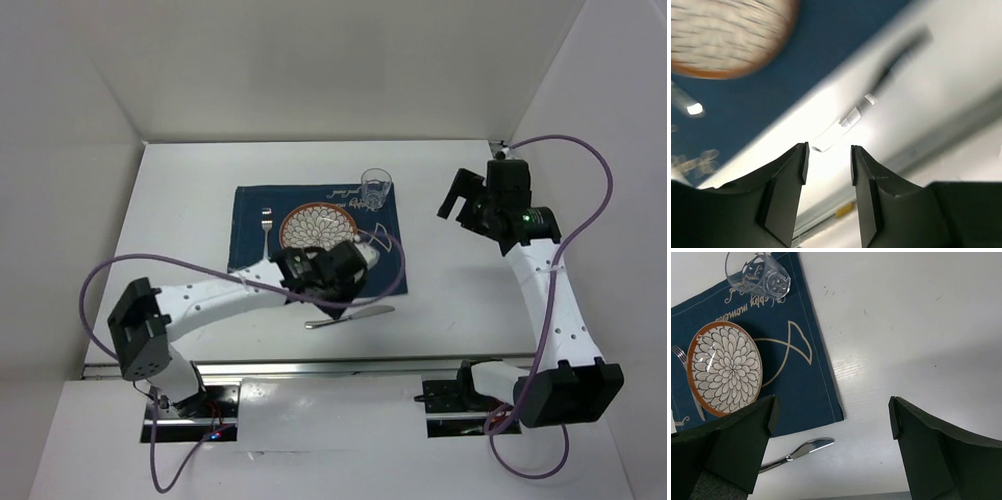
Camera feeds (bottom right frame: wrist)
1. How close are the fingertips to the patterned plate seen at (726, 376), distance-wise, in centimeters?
~40.7 cm
